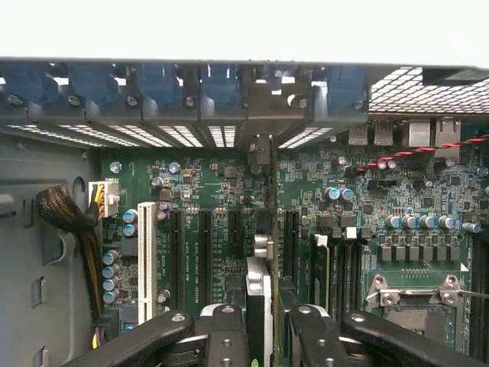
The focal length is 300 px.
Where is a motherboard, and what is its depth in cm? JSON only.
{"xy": [376, 240], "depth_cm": 22.2}
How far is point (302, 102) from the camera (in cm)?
11.0
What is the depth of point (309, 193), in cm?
22.0
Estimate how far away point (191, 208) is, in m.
0.22
